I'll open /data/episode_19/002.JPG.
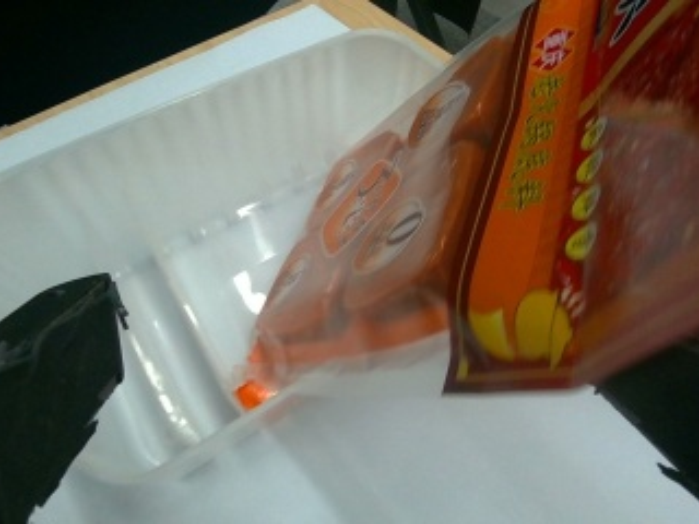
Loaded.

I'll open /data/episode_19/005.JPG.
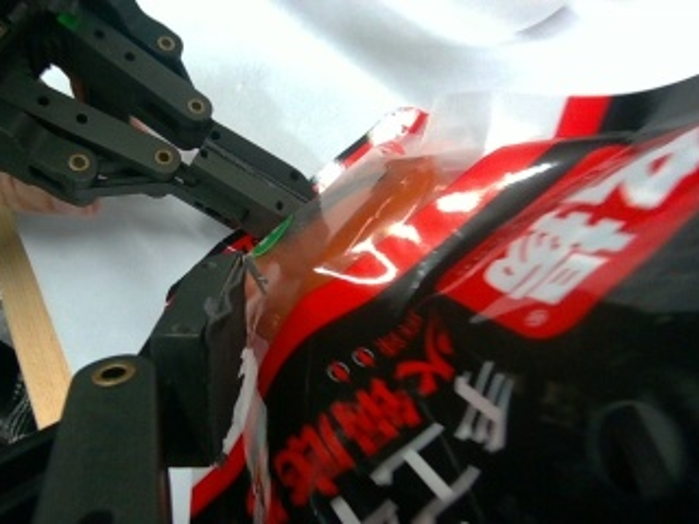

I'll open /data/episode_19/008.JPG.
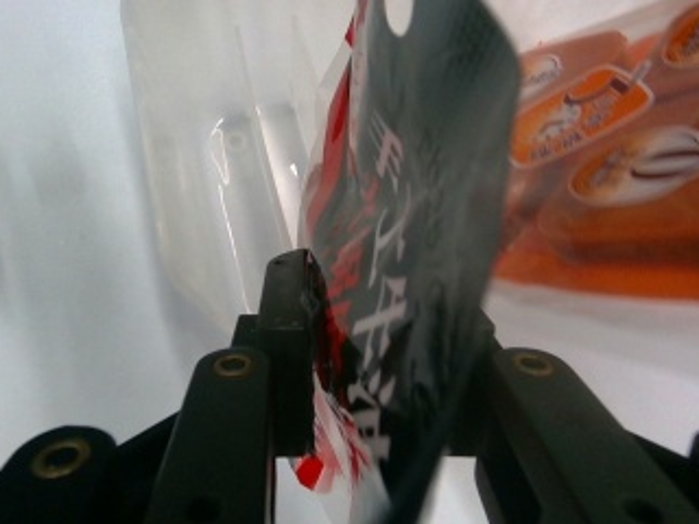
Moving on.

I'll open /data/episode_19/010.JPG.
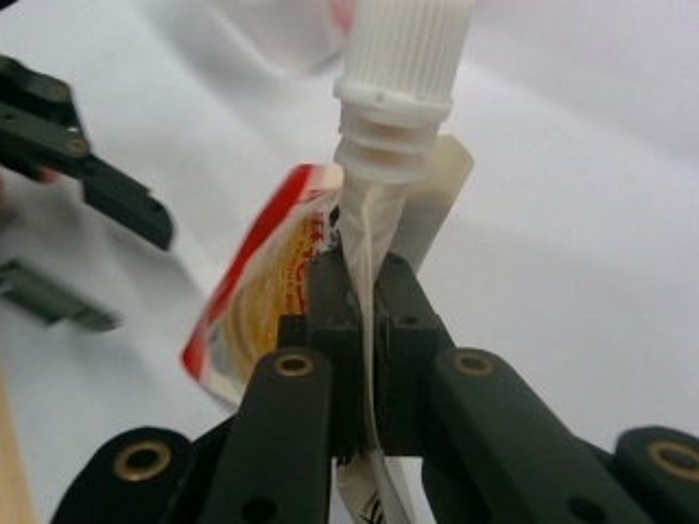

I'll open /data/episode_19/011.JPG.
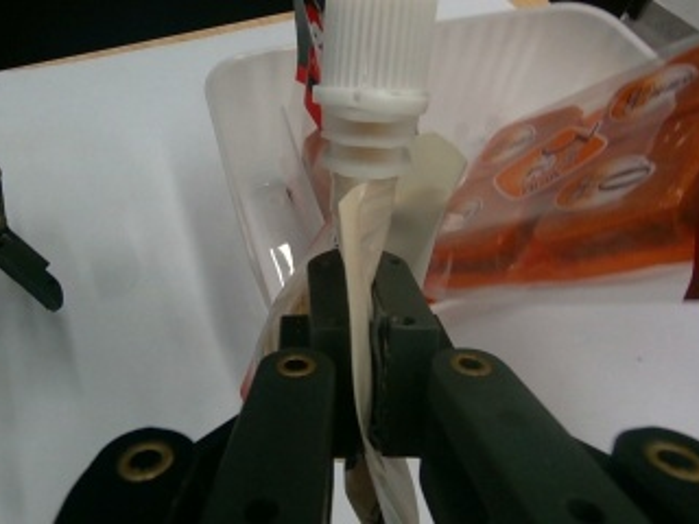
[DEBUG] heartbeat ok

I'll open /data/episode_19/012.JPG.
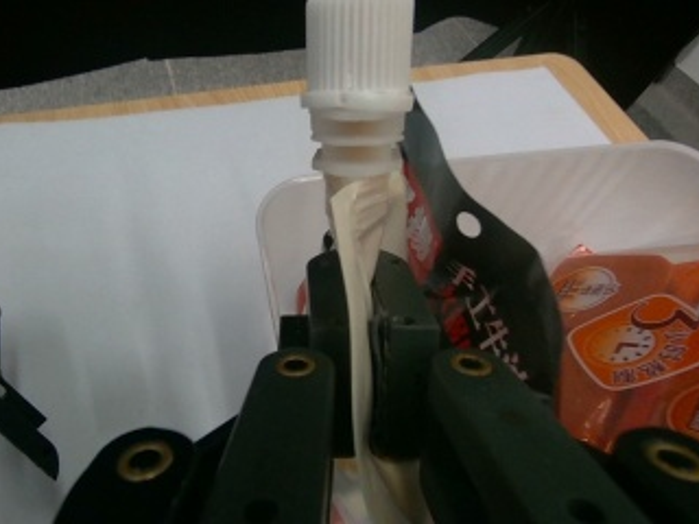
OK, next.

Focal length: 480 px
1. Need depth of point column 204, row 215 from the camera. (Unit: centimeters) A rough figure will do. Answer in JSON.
{"answer_cm": 29}
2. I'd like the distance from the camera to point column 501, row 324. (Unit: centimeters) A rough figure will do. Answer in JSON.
{"answer_cm": 14}
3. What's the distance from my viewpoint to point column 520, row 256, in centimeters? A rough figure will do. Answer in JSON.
{"answer_cm": 13}
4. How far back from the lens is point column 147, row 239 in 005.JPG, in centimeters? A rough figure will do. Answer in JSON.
{"answer_cm": 18}
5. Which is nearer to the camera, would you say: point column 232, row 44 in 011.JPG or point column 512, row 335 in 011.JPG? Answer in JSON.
{"answer": "point column 512, row 335 in 011.JPG"}
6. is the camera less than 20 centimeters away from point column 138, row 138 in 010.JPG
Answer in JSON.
{"answer": false}
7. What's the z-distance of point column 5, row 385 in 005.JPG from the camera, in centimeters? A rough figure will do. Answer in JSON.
{"answer_cm": 39}
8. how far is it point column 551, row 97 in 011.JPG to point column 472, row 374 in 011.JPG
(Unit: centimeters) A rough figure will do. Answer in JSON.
{"answer_cm": 31}
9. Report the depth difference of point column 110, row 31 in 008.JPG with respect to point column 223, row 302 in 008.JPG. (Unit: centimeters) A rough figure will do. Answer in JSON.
{"answer_cm": 4}
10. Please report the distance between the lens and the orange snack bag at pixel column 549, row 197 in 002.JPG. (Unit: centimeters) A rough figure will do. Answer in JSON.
{"answer_cm": 12}
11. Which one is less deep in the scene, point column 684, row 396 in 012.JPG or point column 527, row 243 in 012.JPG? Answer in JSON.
{"answer": "point column 527, row 243 in 012.JPG"}
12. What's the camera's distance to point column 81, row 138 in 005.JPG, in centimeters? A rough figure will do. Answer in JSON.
{"answer_cm": 13}
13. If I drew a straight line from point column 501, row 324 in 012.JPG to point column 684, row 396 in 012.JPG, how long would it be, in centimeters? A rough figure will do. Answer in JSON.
{"answer_cm": 9}
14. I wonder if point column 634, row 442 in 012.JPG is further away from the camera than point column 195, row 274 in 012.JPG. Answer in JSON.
{"answer": false}
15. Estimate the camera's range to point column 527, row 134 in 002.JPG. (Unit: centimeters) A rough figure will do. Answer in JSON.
{"answer_cm": 15}
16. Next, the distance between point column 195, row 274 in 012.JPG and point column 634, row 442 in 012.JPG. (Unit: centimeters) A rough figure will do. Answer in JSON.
{"answer_cm": 25}
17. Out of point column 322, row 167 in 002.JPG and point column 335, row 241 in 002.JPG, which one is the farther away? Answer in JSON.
{"answer": "point column 322, row 167 in 002.JPG"}
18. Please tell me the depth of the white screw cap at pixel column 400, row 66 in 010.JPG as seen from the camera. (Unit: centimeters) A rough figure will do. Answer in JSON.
{"answer_cm": 8}
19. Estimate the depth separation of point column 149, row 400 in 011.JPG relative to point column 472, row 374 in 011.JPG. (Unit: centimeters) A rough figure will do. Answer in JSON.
{"answer_cm": 16}
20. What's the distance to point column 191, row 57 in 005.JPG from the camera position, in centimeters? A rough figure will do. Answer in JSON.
{"answer_cm": 23}
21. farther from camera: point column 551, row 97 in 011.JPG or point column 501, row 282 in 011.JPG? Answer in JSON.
{"answer": "point column 551, row 97 in 011.JPG"}
